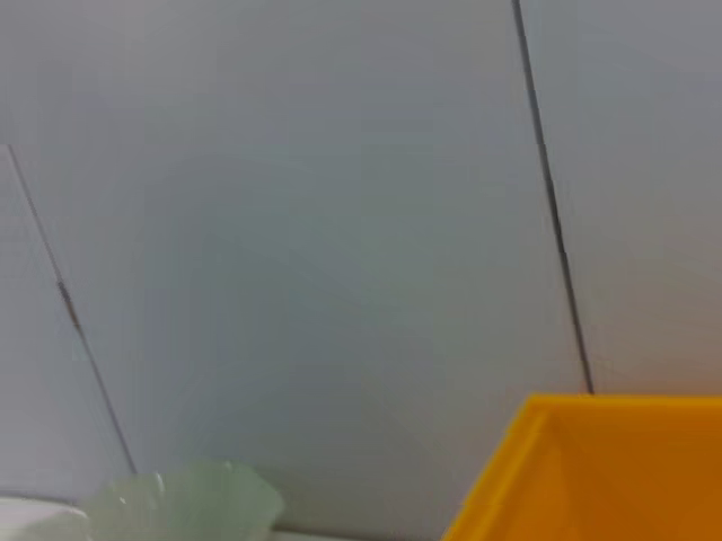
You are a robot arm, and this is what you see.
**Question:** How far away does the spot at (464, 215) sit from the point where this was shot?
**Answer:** 376 millimetres

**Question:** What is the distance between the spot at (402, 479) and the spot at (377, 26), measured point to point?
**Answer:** 292 millimetres

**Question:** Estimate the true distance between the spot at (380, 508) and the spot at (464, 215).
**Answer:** 232 millimetres

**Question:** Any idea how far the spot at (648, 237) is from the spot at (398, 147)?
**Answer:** 138 millimetres

